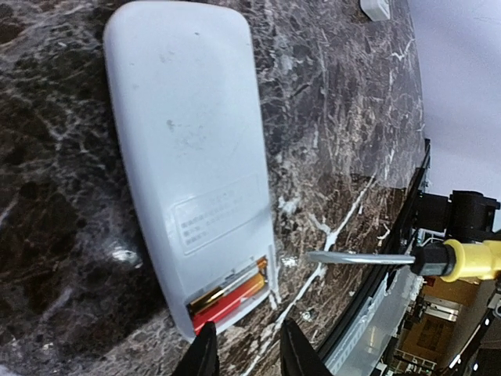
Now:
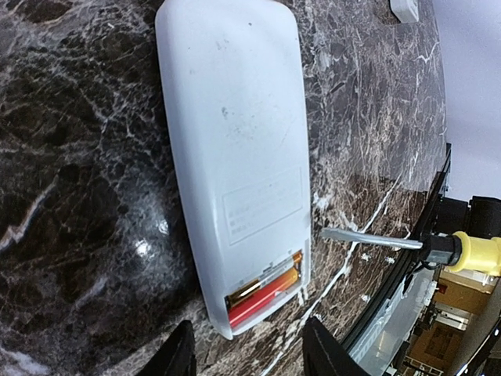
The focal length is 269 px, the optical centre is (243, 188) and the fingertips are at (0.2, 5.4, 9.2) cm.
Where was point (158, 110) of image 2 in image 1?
[110, 125]
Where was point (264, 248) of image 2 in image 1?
[224, 256]
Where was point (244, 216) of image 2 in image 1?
[198, 226]
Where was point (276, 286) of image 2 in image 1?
[241, 292]
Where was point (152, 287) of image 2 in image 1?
[115, 297]
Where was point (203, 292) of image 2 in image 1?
[167, 301]
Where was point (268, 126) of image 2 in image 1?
[218, 135]
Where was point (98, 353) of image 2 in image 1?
[70, 362]
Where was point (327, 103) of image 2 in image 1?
[290, 106]
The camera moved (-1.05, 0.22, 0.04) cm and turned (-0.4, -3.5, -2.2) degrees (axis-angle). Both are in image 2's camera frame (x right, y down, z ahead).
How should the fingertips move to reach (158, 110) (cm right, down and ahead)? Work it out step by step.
Match in image 1: (110, 125)
Lens distortion: too large to triangulate
Estimated depth: about 8.1 cm
Right of the camera: about -2.7 cm
Down from the camera: about -2.5 cm
From the fingertips = (right, down, depth) - fingertips = (-2.7, -2.5, 8.1) - (0.2, 5.4, 9.2) = (-2.9, -7.9, -1.1) cm
Between the fingers? no
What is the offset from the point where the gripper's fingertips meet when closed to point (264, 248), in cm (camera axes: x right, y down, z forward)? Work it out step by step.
Match in image 1: (224, 256)
Lens distortion: small
Corrected for the turn = (224, 256) rotated by (0.4, 3.5, 2.2) degrees = (238, 253)
Parallax in x = 238 - 264 = -26 px
Pixels from centre = 238 - 243 = -5 px
Depth = (focal length * move right - pixels from centre * move ahead) / parallax = (269 * (-1.05) - (-5) * 0.04) / (-26) = (-282.45 - (-0.2)) / (-26) = -282.25 / (-26) = 10.9 cm
Right of the camera = (x - centre x) * depth / focal length = (264 - 243) * 10.9 / 269 = 0.9 cm
Down from the camera = (y - centre y) * depth / focal length = (248 - 188) * 10.9 / 269 = 2.4 cm
From the fingertips = (right, down, depth) - fingertips = (0.9, 2.4, 10.9) - (0.2, 5.4, 9.2) = (0.7, -3.0, 1.7) cm
Between the fingers? no
